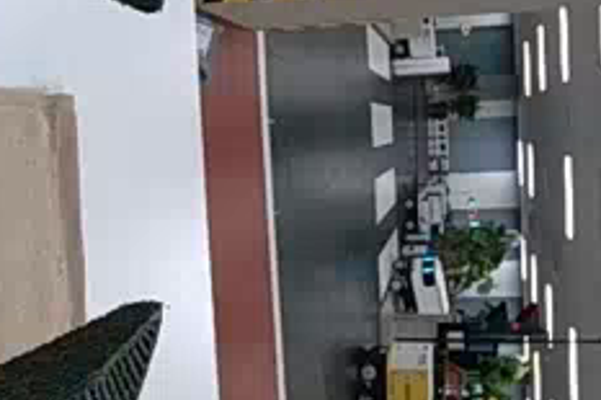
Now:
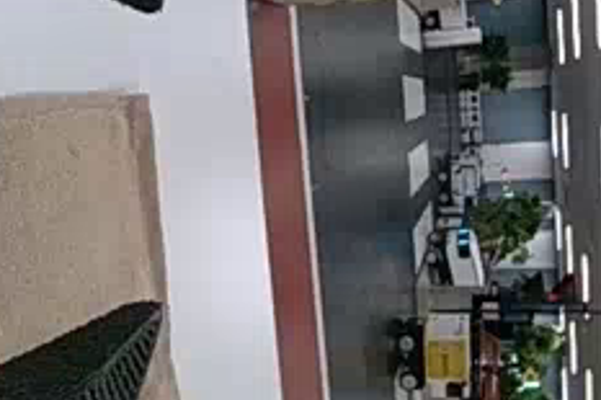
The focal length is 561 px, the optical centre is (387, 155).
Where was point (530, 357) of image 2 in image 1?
[494, 387]
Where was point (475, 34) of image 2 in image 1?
[444, 64]
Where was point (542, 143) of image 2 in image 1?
[509, 172]
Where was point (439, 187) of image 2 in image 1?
[405, 214]
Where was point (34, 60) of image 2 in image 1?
out of view
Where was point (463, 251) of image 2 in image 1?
[428, 279]
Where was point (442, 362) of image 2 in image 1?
[404, 392]
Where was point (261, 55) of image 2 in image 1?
[227, 78]
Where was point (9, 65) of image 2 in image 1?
out of view
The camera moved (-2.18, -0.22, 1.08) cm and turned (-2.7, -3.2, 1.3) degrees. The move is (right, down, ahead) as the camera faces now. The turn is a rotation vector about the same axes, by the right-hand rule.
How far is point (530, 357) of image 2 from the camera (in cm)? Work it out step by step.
Match in image 1: (494, 387)
Lens distortion: small
Corrected for the turn = (494, 387) rotated by (2.7, 3.2, -1.3) degrees = (530, 356)
Shift in y = 356 - 357 = -1 px, too small to triangulate
Estimated depth: about 1141.8 cm
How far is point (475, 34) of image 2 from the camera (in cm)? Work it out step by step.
Match in image 1: (444, 64)
Lens distortion: small
Corrected for the turn = (444, 64) rotated by (2.7, 3.2, -1.3) degrees = (474, 34)
Shift in x = 474 - 475 = -1 px, too small to triangulate
Estimated depth: about 916.7 cm
